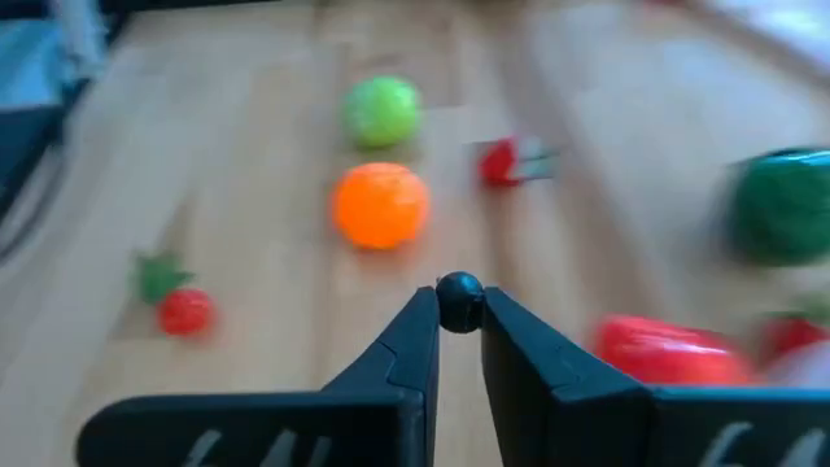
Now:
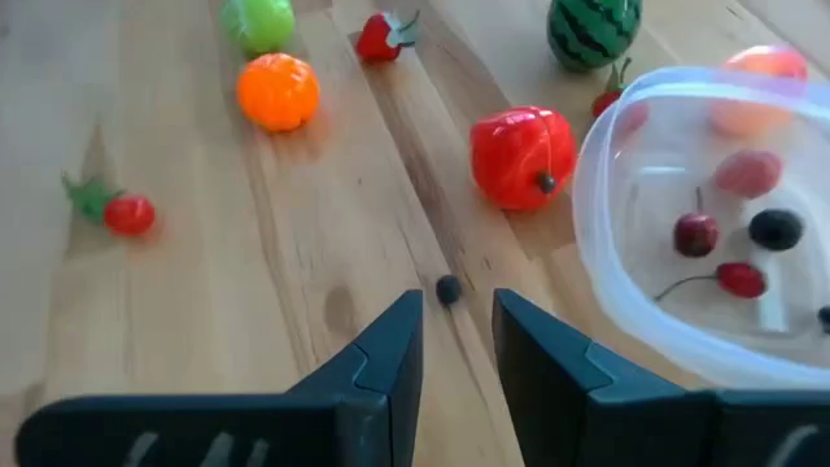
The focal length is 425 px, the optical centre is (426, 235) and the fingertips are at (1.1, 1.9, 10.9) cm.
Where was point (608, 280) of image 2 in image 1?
out of view
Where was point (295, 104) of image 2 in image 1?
[391, 225]
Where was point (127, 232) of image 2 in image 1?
[176, 330]
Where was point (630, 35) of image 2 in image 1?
out of view
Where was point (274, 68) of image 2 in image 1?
[375, 179]
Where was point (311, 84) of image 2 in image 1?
[414, 202]
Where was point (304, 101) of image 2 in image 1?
[402, 223]
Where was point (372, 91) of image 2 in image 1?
[485, 217]
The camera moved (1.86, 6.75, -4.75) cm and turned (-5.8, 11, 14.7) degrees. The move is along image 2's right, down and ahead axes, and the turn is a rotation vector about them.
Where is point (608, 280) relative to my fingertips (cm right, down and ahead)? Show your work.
In image 1: out of view, so can't triangulate
Depth by eye ~ 21.3 cm
Right of the camera = (x - centre x) * depth / focal length = (608 - 426) * 21.3 / 425 = 9.1 cm
Down from the camera = (y - centre y) * depth / focal length = (280 - 235) * 21.3 / 425 = 2.3 cm
Offset = (right, down, depth) - fingertips = (9.1, 2.3, 21.3) - (1.1, 1.9, 10.9) = (8.0, 0.4, 10.4) cm
Would the fingertips close on that exact spot? no
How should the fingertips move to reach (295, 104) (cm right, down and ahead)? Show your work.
In image 1: (391, 225)
Lens distortion: small
Without the rotation = (391, 225) rotated by (5.8, -11, -14.7) degrees = (300, 201)
Parallax in y = 201 - 104 = 97 px
Pixels from centre = 201 - 235 = -34 px
Depth = (focal length * move down - pixels from centre * move ahead) / parallax = (425 * 6.75 - (-34) * (-4.75)) / 97 = (2868.75 - 161.5) / 97 = 2707.25 / 97 = 27.9 cm
Right of the camera = (x - centre x) * depth / focal length = (295 - 426) * 27.9 / 425 = -8.6 cm
Down from the camera = (y - centre y) * depth / focal length = (104 - 235) * 27.9 / 425 = -8.6 cm
Offset = (right, down, depth) - fingertips = (-8.6, -8.6, 27.9) - (1.1, 1.9, 10.9) = (-9.7, -10.5, 17.0) cm
Would the fingertips close on that exact spot? no
